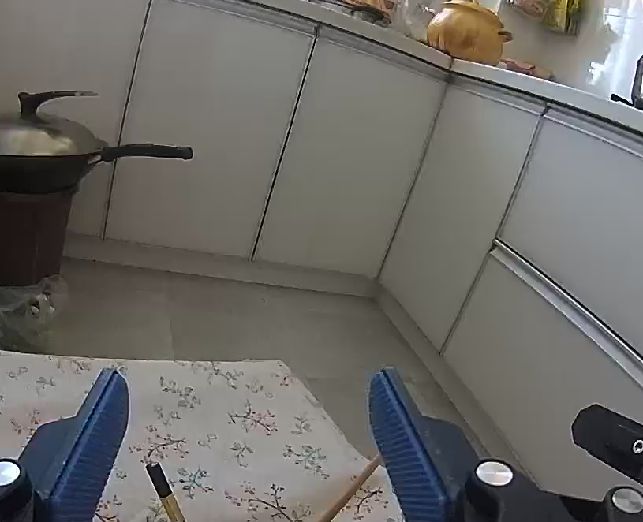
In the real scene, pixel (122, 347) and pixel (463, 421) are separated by eighty centimetres, point to point.
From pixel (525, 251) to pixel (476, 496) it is ninety-nine centimetres.
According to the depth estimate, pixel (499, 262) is one hundred four centimetres from the camera.
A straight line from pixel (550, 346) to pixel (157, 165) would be ninety-seven centimetres long.
